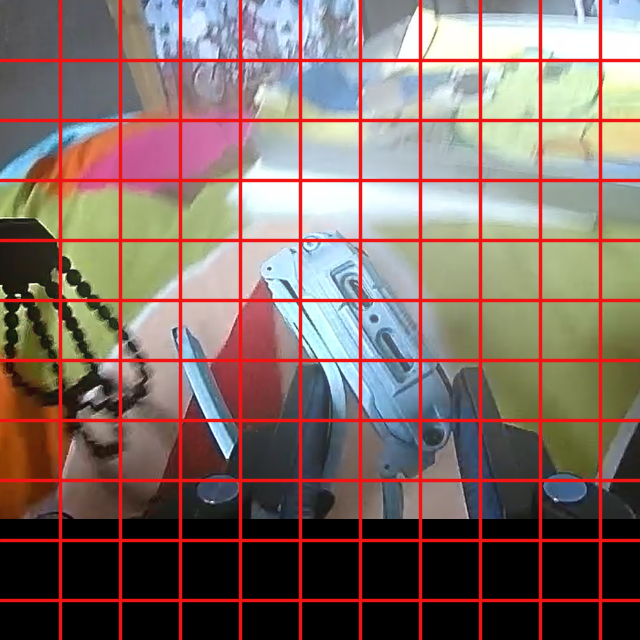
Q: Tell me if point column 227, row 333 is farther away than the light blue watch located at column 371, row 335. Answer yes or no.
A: yes
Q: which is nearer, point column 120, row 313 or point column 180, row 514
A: point column 180, row 514
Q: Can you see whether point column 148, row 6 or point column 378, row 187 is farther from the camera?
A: point column 148, row 6
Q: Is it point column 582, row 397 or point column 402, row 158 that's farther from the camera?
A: point column 402, row 158
